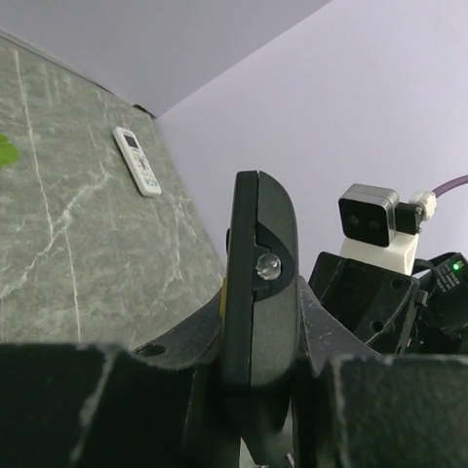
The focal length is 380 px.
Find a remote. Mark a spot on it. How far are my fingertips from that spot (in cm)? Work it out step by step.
Where the fingertips would meet: pixel (272, 281), depth ≈ 14.9 cm
Remote: pixel (129, 145), depth ≈ 66.4 cm
Ahead = object depth - fingertip depth = 66.4 - 14.9 = 51.5 cm
Right of the fingertips ≈ -27.1 cm
Down from the fingertips ≈ -17.6 cm
Straight-line distance = √(ahead² + right² + down²) = √(51.5² + (-27.1)² + (-17.6)²) = 60.8 cm
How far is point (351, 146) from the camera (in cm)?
80.3
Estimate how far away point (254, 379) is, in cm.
6.5
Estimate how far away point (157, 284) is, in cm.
57.6
